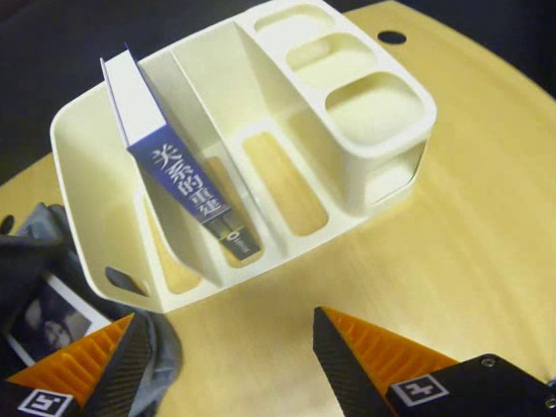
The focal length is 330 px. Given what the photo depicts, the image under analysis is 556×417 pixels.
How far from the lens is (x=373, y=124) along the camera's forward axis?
0.864ft

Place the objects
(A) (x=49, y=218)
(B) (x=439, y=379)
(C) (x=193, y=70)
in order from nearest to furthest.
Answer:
(B) (x=439, y=379), (C) (x=193, y=70), (A) (x=49, y=218)

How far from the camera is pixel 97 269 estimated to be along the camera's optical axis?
26.3cm

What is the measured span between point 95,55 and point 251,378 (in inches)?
21.76

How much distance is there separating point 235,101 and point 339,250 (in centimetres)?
24.2

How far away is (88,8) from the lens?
31.0 cm

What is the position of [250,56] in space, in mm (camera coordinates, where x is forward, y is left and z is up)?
(323, 24, 192)

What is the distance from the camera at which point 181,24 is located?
42.2 cm

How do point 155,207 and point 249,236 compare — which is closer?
point 155,207

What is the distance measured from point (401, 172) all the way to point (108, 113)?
0.330 m

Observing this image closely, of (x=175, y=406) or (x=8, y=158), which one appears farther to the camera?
(x=8, y=158)

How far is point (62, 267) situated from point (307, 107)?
1.236ft

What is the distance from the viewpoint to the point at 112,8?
1.090ft

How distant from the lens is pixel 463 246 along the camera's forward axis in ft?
1.046

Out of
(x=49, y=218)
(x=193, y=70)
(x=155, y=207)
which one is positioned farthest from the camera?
(x=49, y=218)

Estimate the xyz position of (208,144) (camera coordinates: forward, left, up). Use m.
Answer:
(0.433, 0.096, 0.100)

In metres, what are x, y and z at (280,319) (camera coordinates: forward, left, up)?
(0.324, -0.006, -0.133)

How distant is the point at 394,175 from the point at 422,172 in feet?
0.309

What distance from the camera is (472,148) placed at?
1.220ft

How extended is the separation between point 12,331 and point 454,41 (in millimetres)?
918

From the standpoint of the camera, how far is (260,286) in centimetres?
34.6

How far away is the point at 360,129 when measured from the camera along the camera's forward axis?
0.858ft
